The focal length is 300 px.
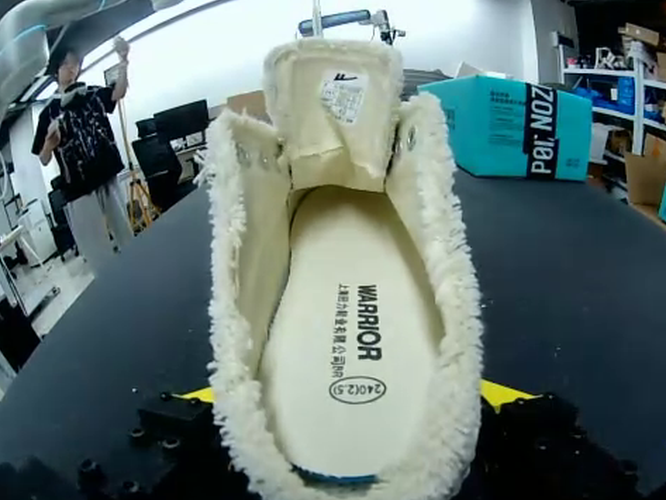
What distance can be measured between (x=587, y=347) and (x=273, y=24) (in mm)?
3540

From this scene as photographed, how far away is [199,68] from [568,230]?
360.9 centimetres

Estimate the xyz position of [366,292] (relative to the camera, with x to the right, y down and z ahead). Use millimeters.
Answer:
(13, 17, 115)

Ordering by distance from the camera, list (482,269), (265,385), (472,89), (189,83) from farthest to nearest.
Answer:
(189,83) > (472,89) > (482,269) > (265,385)

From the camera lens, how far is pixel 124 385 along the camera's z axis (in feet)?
0.390

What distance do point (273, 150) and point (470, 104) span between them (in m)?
0.334

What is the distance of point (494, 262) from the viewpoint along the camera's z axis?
0.593 feet

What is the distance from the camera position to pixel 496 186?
0.334 m

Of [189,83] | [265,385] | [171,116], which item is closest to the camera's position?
[265,385]

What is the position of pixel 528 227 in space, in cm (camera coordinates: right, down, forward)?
(17.5, -2.3, 22.5)

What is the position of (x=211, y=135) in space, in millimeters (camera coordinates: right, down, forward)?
(-45, -43, 98)

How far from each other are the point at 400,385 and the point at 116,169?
6.752 ft

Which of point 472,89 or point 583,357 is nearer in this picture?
point 583,357

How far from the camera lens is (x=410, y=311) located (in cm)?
10.2

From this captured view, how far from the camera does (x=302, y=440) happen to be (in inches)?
2.55

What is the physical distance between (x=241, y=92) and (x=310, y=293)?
3372mm

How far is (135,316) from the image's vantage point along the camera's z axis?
17.6 centimetres

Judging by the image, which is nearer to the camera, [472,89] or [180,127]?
[472,89]

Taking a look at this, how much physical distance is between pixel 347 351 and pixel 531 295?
0.409 feet

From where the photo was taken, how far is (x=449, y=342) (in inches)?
2.39

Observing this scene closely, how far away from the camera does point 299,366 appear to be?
3.44 inches

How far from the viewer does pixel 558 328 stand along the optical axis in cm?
11.8

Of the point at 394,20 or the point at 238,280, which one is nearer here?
the point at 238,280
